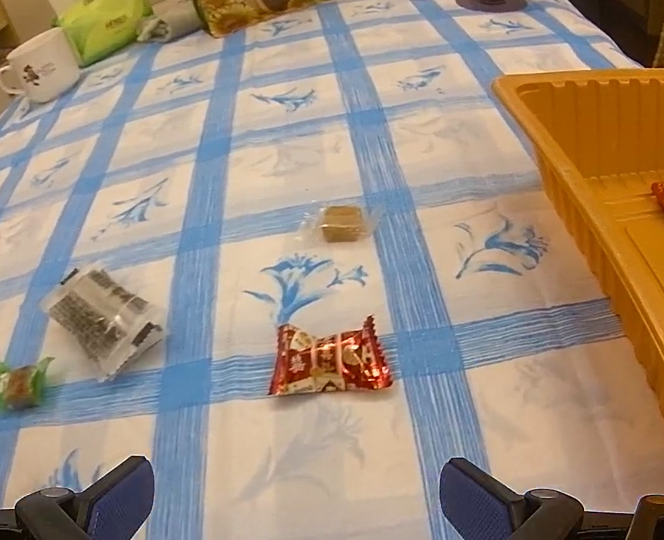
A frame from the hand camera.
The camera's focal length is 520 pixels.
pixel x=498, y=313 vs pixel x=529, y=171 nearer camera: pixel x=498, y=313
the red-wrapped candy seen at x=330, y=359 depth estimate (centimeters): 23
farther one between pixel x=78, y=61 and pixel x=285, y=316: pixel x=78, y=61
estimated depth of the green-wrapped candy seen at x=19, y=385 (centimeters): 25
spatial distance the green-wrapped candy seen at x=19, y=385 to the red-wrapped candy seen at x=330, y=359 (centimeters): 18
